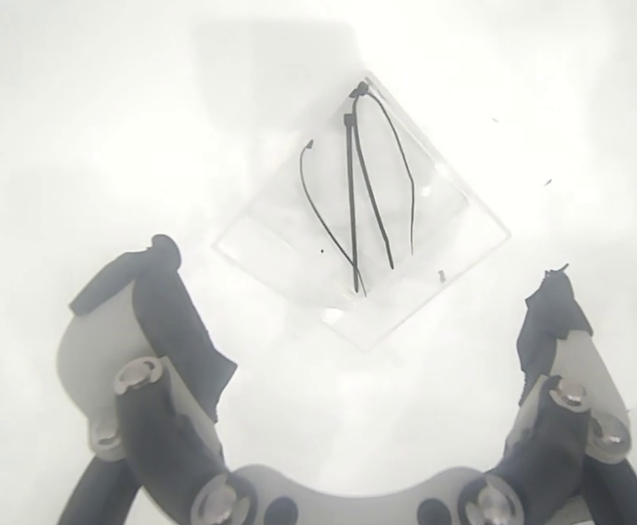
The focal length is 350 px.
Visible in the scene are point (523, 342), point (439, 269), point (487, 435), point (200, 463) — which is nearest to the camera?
point (200, 463)

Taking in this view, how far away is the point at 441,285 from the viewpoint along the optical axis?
0.692 feet

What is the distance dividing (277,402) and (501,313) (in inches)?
6.65

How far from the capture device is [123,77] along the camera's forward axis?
0.544 feet

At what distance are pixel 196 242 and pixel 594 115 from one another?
0.704 feet

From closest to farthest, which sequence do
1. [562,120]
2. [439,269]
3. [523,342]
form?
1. [523,342]
2. [562,120]
3. [439,269]

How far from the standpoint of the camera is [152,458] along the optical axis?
74 millimetres

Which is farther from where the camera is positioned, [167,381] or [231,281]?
[231,281]

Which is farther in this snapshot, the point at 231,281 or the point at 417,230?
the point at 231,281

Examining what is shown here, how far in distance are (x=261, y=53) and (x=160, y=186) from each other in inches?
3.17

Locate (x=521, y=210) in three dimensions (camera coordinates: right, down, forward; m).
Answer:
(0.114, -0.029, 0.186)

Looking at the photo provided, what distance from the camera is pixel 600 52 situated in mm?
148

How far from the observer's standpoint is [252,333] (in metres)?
0.233

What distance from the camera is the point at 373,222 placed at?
0.632ft

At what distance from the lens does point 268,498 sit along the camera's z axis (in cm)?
6.3

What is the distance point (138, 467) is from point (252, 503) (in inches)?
1.08

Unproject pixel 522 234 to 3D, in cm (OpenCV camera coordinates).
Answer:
(11.9, -1.6, 19.3)

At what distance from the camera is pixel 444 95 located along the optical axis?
0.527ft

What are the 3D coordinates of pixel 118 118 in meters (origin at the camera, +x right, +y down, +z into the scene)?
(-0.088, -0.065, 0.174)

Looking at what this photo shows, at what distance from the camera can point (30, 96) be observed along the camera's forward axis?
0.172m

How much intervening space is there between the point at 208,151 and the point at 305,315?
0.108 meters

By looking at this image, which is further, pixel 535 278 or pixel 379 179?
pixel 535 278

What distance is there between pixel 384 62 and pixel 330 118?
0.034 meters
